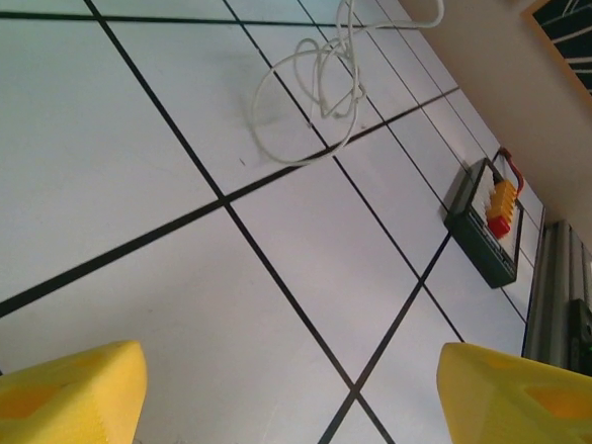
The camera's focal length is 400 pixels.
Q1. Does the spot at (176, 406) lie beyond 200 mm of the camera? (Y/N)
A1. N

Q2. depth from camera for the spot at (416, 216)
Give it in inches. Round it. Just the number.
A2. 11

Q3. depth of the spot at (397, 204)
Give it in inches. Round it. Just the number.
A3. 11

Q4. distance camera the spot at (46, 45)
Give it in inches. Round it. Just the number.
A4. 6

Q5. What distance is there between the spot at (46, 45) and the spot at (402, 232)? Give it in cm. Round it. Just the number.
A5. 22

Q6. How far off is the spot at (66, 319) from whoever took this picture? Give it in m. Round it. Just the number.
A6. 0.11

